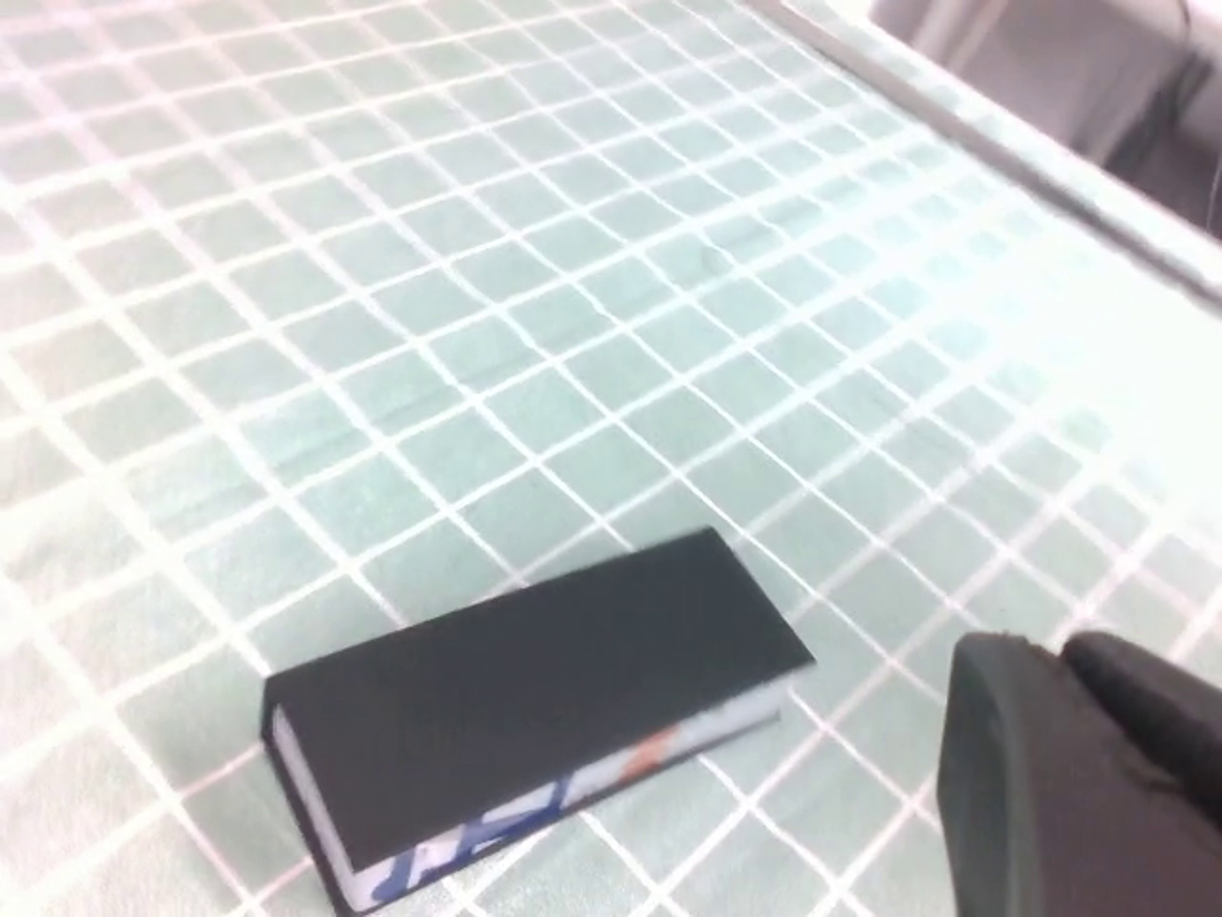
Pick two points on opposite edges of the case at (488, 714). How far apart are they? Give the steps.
Real size ≈ 17.1 cm
Endpoints: (292, 809), (758, 584)
Size in pixels = √((758 − 292)² + (809 − 584)²) = 517 px
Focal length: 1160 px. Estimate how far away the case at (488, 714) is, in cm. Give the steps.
Distance from the camera = focal length × real size ÷ size in pixels = 1160 × 17.1 ÷ 517 = 38.4 cm
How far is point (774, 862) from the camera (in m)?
0.381
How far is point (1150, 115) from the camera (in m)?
1.081
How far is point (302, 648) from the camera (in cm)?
38.9
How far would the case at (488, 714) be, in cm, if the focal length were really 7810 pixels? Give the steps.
Distance from the camera = focal length × real size ÷ size in pixels = 7810 × 17.1 ÷ 517 = 258.3 cm
